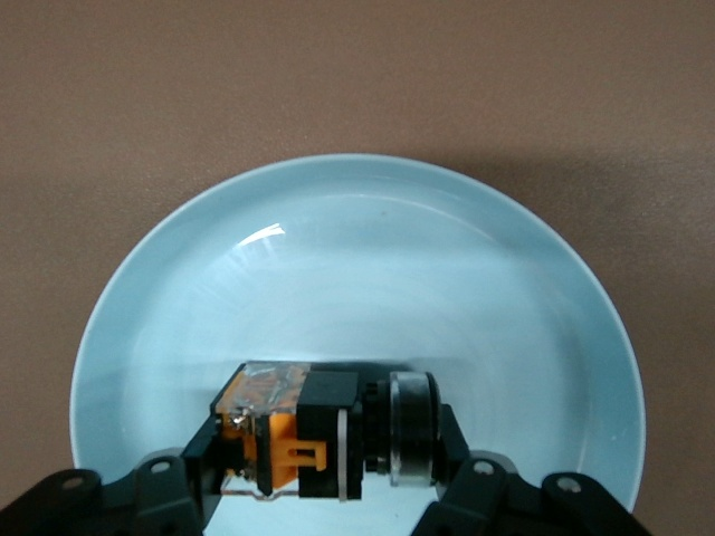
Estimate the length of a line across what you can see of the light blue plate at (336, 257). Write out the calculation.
Physical size ~ 16.8 cm
Opposite edges: (94, 310), (627, 338)
Size in the image = sqrt((627 - 94)**2 + (338 - 310)**2) = 534 px
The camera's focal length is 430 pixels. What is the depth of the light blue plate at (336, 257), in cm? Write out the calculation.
Depth = focal length * physical size / size in the image = 430 * 16.8 / 534 = 13.5 cm
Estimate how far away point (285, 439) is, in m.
0.12
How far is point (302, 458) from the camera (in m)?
0.12
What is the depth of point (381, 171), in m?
0.13
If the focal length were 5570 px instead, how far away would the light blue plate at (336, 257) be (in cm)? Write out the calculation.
Depth = focal length * physical size / size in the image = 5570 * 16.8 / 534 = 175.2 cm
